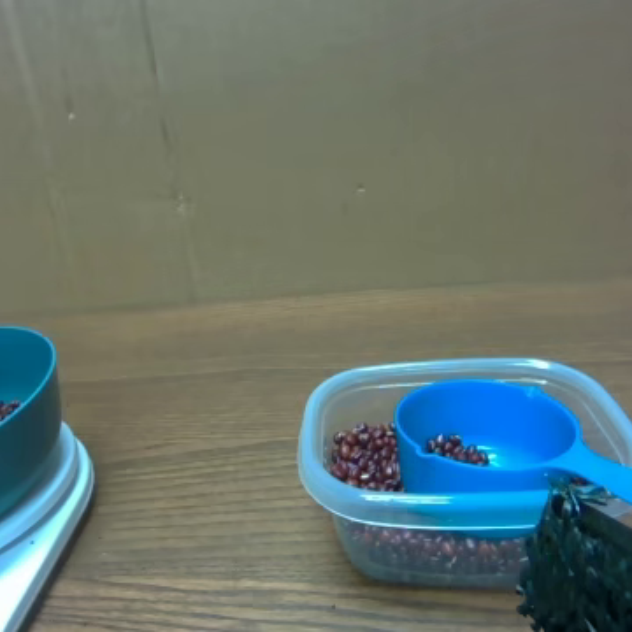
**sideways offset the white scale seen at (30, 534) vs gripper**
13.3 cm left.

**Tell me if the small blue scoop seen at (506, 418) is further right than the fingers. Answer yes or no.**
Yes.

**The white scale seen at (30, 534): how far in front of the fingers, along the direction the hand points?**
16.9 cm.

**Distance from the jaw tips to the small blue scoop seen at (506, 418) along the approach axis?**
19.4 cm.

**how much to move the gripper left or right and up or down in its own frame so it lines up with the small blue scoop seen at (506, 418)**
13.5 cm right, 11.4 cm down.

